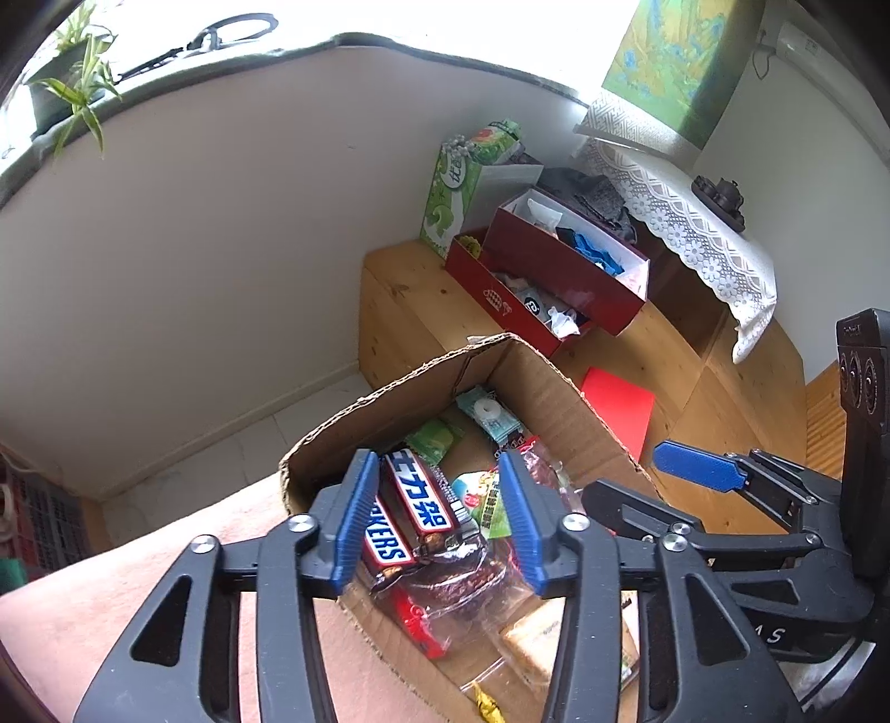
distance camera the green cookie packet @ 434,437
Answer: approximately 21.0 cm
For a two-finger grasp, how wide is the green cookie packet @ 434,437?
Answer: approximately 2.3 cm
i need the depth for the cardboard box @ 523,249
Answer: approximately 57.9 cm
